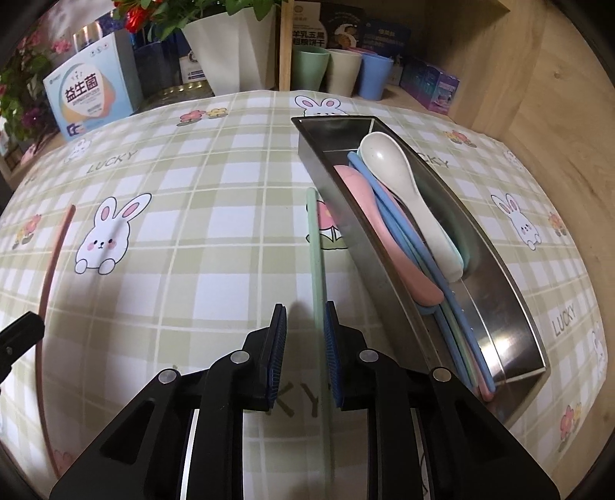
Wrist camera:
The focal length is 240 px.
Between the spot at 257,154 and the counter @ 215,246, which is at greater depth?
The spot at 257,154
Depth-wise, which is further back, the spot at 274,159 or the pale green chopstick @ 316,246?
The spot at 274,159
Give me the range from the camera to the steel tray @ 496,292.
0.124 m
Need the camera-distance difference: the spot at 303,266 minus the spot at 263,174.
-0.050 m
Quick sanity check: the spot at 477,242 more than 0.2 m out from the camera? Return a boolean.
False
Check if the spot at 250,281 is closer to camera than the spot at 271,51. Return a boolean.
True
